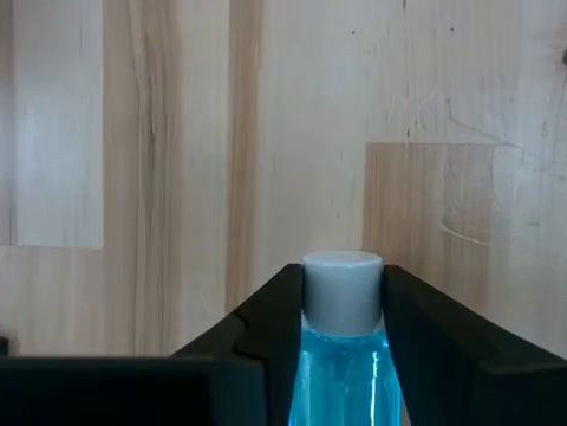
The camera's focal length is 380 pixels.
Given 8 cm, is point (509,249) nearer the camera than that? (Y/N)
N
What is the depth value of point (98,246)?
13.1 cm
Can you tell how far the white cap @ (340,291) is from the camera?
9.4 cm
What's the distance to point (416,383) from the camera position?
7.9 cm
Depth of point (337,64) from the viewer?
11.3 cm
